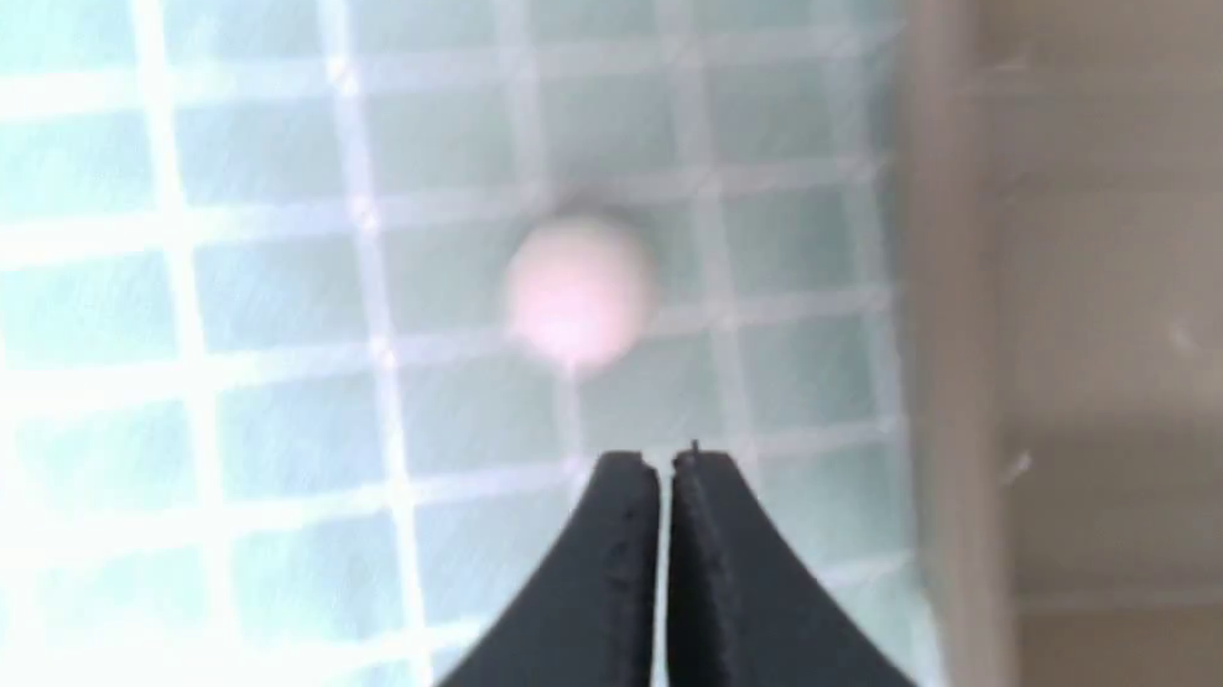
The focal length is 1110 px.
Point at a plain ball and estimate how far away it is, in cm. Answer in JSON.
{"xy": [581, 270], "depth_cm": 29.4}
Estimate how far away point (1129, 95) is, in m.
0.35
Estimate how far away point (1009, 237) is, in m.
0.34
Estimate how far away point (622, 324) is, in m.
0.29
